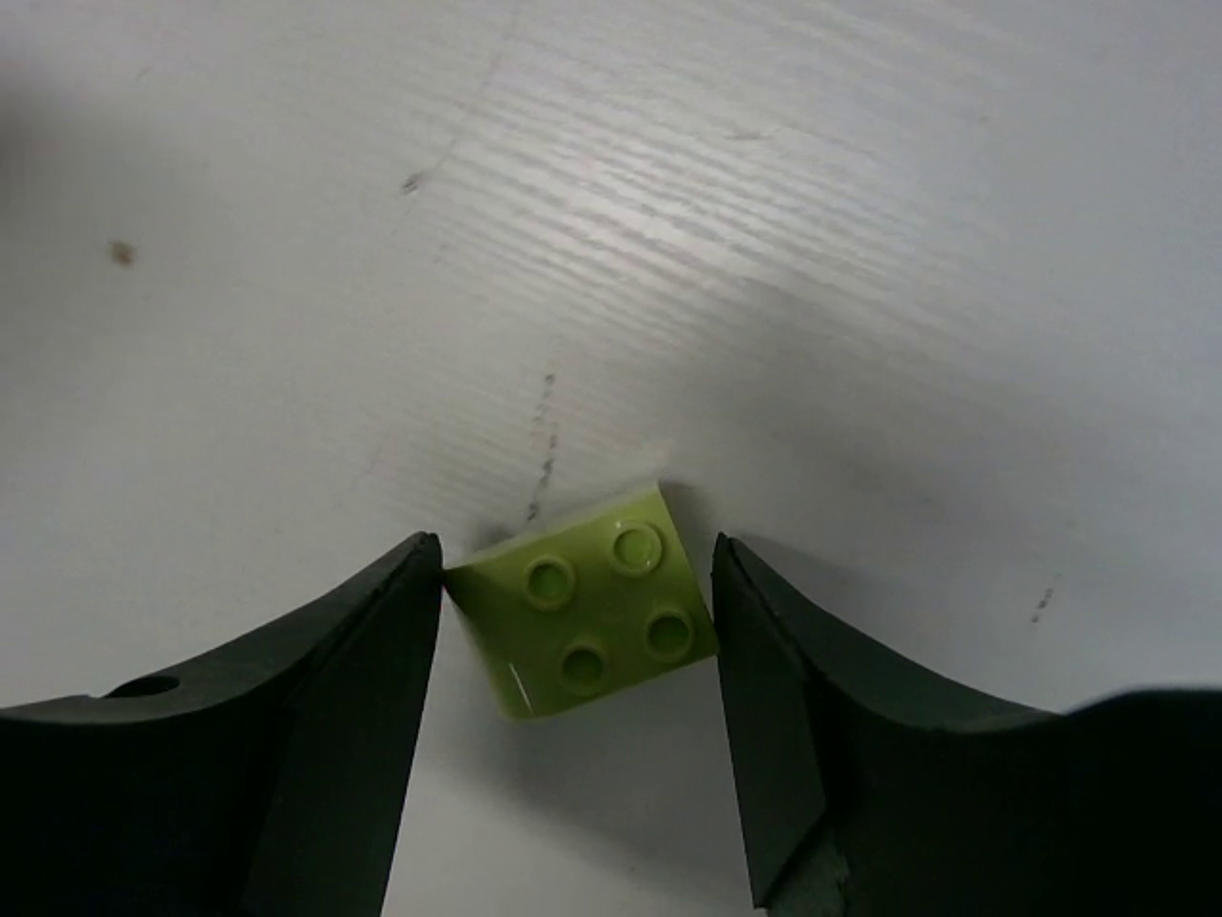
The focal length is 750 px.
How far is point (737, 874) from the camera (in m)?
0.173
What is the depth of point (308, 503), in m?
0.175
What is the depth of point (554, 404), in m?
0.160
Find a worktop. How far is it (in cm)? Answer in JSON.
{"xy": [860, 287], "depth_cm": 14.5}
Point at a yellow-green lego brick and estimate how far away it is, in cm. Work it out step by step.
Location: (589, 623)
Edges: (476, 649), (692, 565)
Apparent span = sqrt((692 - 476)^2 + (649 - 565)^2) = 232 px
True span ≈ 4.2 cm
Distance from the camera = focal length * true span / apparent span = 750 * 4.2 / 232 = 13.6 cm
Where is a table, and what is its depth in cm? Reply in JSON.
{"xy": [650, 209], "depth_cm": 14.9}
